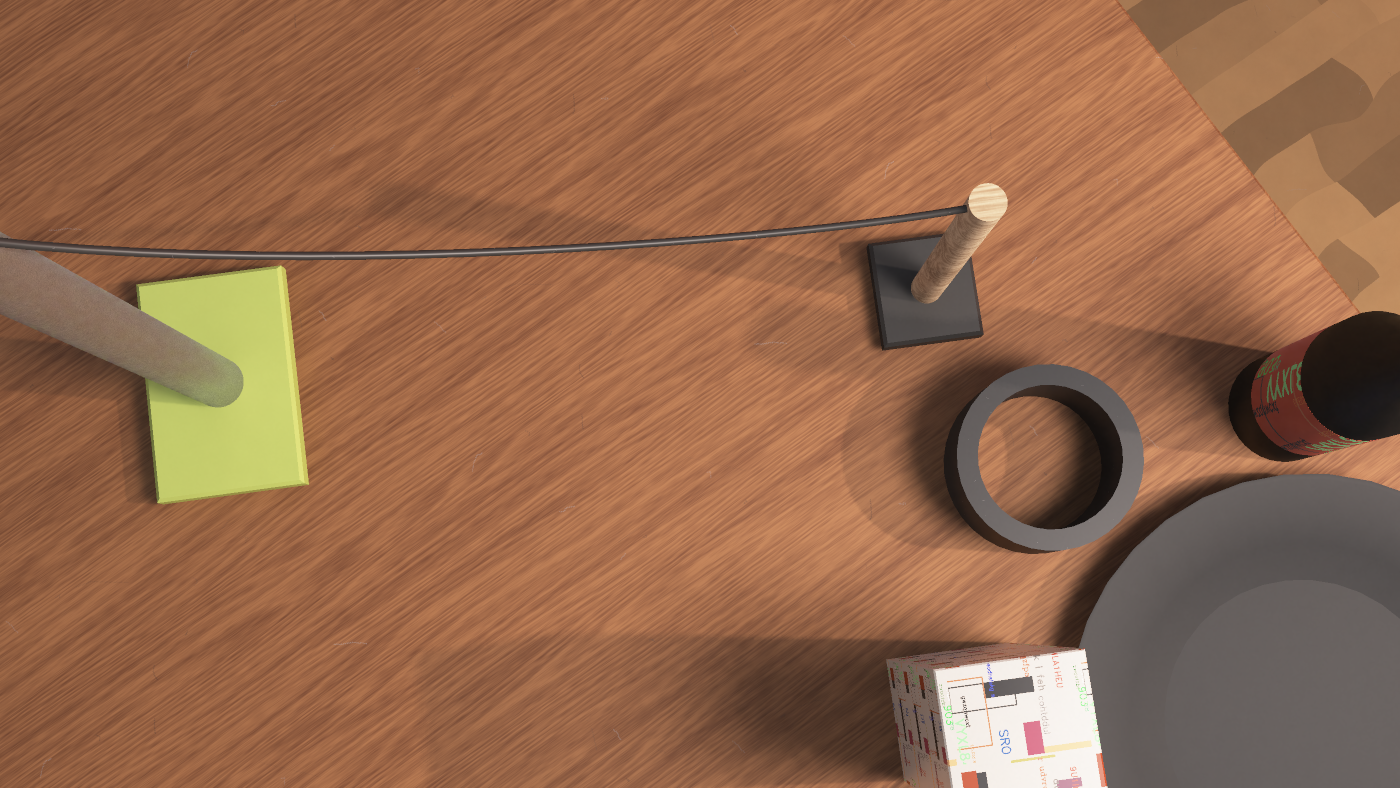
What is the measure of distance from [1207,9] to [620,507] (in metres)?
1.28

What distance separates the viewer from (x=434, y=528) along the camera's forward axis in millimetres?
952

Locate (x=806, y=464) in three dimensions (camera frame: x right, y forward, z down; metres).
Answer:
(0.059, 0.957, 0.039)

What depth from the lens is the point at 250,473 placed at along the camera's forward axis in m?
0.94

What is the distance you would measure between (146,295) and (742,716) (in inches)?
15.66

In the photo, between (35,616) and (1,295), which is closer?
(1,295)

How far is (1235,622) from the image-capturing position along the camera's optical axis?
0.94 m

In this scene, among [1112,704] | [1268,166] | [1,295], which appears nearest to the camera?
[1,295]

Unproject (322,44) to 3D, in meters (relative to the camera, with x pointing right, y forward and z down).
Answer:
(-0.214, 0.986, -0.198)

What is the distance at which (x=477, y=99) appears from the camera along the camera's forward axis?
3.224 feet

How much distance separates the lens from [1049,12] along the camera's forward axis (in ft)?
3.25

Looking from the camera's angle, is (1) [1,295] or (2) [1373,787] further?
(2) [1373,787]

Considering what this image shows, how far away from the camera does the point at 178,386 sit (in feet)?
2.83

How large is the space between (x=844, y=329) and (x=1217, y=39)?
116.3 centimetres

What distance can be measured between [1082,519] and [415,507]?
0.36m

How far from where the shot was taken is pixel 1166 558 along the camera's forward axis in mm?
931

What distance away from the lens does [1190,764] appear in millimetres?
932

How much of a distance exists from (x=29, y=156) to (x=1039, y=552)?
0.60 meters

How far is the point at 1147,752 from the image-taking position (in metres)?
0.93

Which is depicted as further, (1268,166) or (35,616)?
(1268,166)

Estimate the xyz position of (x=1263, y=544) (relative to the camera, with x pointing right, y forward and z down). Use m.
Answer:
(0.304, 0.940, 0.081)

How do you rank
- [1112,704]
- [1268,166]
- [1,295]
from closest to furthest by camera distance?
1. [1,295]
2. [1112,704]
3. [1268,166]

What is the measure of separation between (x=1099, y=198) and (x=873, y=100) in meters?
0.14
